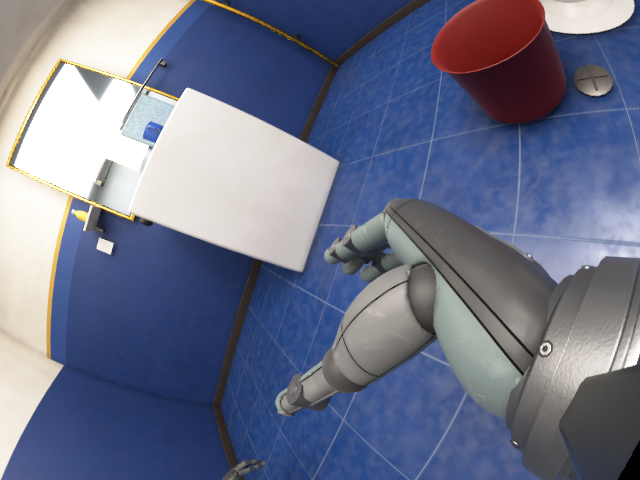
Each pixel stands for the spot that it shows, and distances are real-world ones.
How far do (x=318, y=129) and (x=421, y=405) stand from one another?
70.30 inches

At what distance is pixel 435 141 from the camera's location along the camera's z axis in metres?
0.750

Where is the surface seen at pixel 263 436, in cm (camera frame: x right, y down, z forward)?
(-28.7, 99.7, 101.2)

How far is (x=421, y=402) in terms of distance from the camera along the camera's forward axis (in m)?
0.499

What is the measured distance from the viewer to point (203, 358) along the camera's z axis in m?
1.644

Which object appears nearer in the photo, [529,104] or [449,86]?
[529,104]

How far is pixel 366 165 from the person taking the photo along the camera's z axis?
106.6 centimetres

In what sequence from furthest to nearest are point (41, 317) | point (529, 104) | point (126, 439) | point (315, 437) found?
point (41, 317)
point (126, 439)
point (315, 437)
point (529, 104)

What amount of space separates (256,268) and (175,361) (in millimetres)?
960

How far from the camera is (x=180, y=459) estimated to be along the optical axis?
967 mm

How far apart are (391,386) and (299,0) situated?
2.352 metres

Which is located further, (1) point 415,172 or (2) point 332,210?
(2) point 332,210

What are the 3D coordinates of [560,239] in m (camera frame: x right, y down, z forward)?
(0.483, -0.001, 0.354)

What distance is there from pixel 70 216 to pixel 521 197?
223.7cm

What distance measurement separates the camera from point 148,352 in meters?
1.439

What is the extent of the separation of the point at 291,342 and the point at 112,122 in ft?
5.873

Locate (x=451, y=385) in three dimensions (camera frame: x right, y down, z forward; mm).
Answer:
(295, 326, 458)

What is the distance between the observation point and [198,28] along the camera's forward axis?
1.389 metres

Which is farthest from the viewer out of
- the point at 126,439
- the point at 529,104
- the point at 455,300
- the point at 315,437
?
the point at 126,439

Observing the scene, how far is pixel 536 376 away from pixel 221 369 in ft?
6.893

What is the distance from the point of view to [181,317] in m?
1.563

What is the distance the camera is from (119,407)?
1.100 meters

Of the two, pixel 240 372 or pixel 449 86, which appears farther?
pixel 240 372
